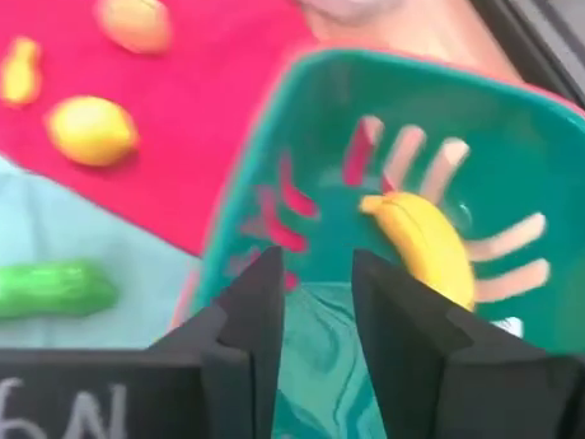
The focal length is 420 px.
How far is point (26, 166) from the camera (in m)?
0.268
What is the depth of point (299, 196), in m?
0.269
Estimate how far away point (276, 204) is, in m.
0.240
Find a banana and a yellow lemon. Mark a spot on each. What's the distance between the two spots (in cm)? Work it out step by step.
Banana: pixel (415, 224), depth ≈ 23.9 cm
Yellow lemon: pixel (93, 132), depth ≈ 25.2 cm
Difference across the image ≈ 20.0 cm
Depth difference = 25.2 - 23.9 = 1.3 cm
Total distance = sqrt(difference across the image^2 + depth difference^2) = sqrt(20.0^2 + 1.3^2) = 20.0 cm
